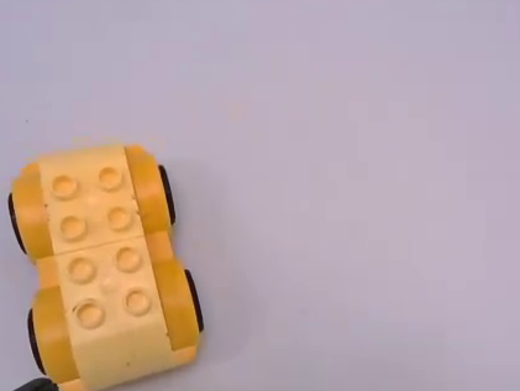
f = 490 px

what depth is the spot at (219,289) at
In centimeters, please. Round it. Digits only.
22
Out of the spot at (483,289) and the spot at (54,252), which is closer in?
spot at (54,252)
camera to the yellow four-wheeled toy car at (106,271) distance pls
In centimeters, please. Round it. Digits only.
17
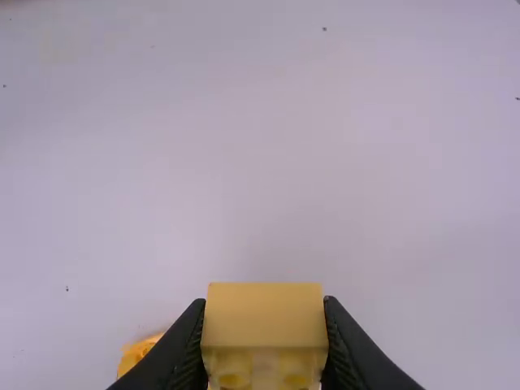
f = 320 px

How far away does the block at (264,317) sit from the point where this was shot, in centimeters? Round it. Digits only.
8
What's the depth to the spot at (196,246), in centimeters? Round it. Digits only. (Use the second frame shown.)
23
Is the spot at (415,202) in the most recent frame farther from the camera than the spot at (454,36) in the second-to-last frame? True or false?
false
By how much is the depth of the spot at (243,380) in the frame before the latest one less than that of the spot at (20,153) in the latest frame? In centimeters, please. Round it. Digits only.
4
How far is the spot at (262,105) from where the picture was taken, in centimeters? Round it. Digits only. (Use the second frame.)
26
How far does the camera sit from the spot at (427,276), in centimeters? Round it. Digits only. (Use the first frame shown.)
24
